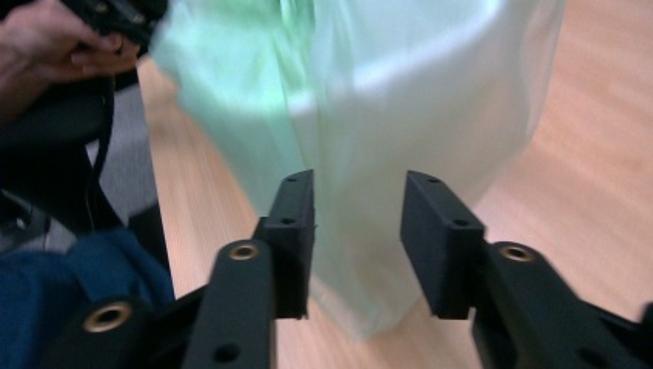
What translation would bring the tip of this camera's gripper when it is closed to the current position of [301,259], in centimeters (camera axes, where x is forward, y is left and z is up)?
(-3.8, 1.4, -1.0)

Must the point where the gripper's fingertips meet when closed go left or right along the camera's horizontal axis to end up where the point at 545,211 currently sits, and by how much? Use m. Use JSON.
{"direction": "right", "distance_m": 0.148}

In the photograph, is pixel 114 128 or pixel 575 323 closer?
pixel 575 323

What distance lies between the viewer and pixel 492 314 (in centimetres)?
6.7

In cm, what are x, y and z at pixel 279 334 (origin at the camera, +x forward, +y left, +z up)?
(21.8, 3.0, -9.8)

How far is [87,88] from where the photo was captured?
1.398ft

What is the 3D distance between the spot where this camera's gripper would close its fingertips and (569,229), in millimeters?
194

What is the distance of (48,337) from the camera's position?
0.25m

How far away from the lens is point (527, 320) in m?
0.05

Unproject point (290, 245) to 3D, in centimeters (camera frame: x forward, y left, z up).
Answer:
(7.3, 0.8, -1.3)

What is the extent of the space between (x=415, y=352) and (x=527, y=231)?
115mm

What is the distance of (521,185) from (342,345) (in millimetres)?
176

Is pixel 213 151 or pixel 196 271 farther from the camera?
pixel 213 151

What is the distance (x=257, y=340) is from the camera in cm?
4.7

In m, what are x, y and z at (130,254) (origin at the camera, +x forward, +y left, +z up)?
(0.343, 0.202, -0.073)

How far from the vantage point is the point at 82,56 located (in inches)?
11.25

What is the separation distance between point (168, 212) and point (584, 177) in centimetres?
34.0

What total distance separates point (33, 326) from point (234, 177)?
18.6 centimetres

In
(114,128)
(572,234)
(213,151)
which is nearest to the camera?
(572,234)

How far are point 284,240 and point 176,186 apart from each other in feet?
0.92

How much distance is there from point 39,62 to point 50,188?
20.5 cm

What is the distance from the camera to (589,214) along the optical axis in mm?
229

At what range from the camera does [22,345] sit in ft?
0.78

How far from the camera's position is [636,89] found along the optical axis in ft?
0.95

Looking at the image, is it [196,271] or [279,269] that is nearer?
[279,269]

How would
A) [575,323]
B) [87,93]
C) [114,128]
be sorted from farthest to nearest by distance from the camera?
[114,128] → [87,93] → [575,323]

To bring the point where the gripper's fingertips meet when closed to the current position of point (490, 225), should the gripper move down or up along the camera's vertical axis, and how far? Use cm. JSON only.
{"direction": "down", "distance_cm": 2.3}
